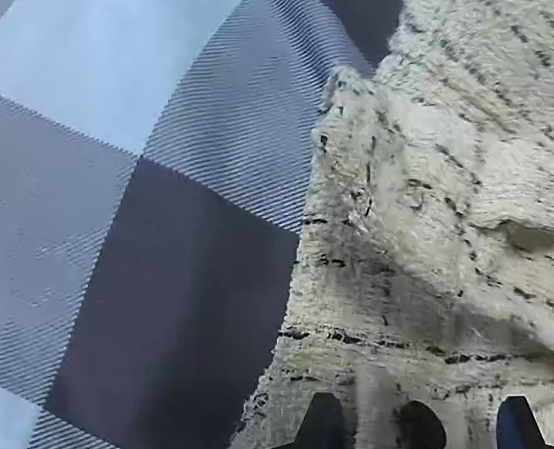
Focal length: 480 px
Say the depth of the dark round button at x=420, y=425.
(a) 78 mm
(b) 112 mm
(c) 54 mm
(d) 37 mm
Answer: b
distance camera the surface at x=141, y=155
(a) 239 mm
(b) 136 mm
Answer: b
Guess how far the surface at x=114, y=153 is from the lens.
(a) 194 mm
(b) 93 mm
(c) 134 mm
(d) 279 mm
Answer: c
